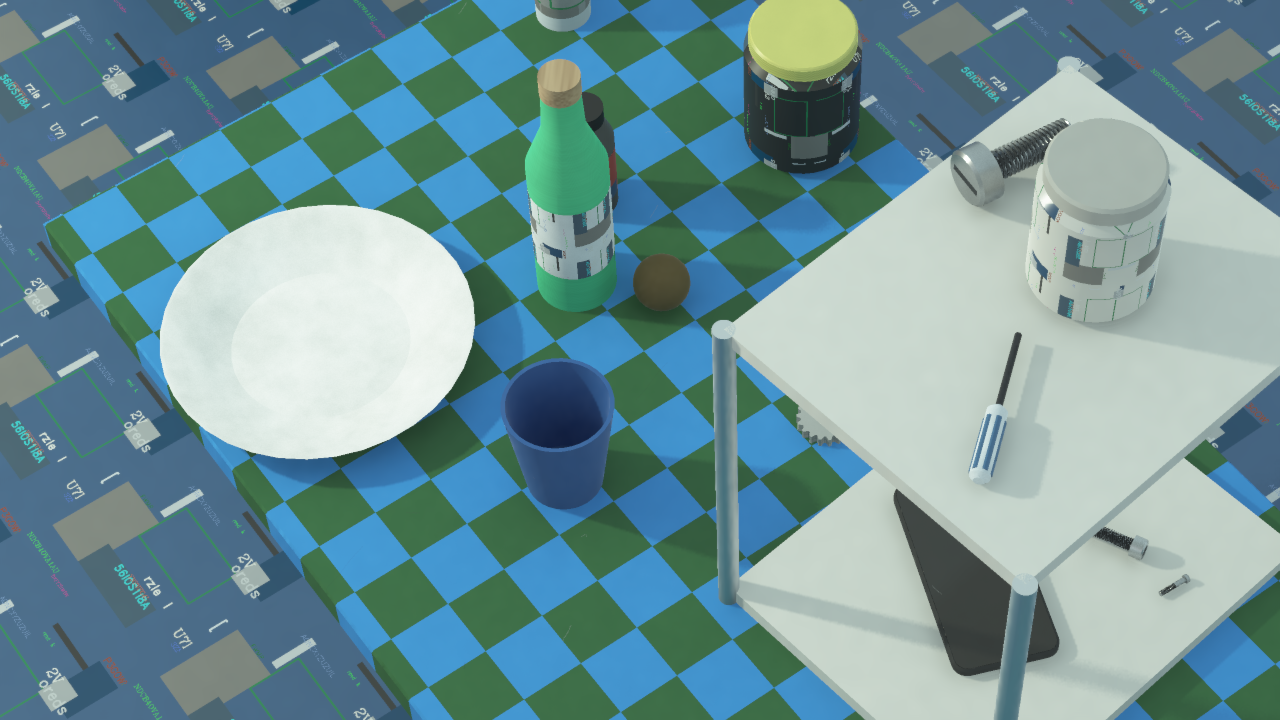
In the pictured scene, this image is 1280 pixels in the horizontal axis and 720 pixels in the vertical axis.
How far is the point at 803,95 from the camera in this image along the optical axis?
6.839 feet

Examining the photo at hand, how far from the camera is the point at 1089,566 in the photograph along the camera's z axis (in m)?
1.936

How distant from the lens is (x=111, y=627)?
2.711 meters

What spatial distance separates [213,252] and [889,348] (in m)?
0.641

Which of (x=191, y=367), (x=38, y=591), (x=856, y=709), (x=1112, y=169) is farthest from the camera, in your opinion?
(x=38, y=591)

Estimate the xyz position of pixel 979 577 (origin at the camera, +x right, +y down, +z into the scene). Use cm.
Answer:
(23.3, 14.9, 192.4)

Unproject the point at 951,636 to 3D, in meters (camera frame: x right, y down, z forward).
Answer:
(0.211, 0.187, 1.898)

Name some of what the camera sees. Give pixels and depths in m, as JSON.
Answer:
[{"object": "bolt", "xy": [1125, 542], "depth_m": 1.934}, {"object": "ball", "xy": [661, 282], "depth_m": 2.061}]

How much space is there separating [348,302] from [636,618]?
0.351 meters

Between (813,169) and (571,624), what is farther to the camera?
(813,169)

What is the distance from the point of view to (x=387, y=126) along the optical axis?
86.99 inches

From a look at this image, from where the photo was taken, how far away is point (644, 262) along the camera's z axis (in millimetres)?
2073

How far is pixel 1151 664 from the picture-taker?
188.9 centimetres

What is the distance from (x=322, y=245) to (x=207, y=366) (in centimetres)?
13.5

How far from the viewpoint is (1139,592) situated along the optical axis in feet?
6.306

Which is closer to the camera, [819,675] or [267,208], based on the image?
[819,675]

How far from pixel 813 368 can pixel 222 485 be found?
124.8 cm

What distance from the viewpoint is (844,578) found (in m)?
1.937
